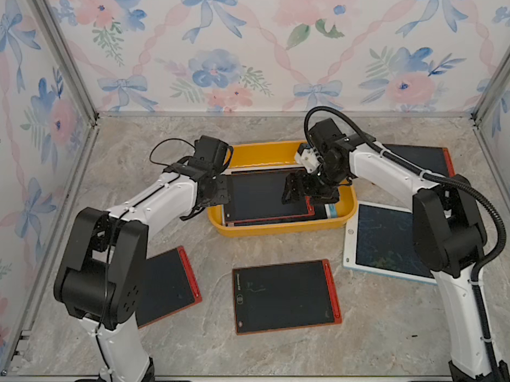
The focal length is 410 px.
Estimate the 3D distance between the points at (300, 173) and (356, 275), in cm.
26.2
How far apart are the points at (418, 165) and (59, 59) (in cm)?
92.4
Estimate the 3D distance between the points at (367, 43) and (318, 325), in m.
0.710
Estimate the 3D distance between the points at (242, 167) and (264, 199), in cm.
12.5
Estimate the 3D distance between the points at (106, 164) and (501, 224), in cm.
94.5
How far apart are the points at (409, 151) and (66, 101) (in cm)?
97.7
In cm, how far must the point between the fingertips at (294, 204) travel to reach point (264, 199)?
8.1
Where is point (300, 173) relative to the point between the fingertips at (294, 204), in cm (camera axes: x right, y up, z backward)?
0.7, 7.9, 7.7
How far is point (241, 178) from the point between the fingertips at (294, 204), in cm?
16.9
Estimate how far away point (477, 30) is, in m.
1.049
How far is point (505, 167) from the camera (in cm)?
114.2
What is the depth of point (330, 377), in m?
0.787
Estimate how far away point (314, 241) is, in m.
0.967
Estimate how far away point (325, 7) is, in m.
1.004
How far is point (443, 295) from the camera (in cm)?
63.8
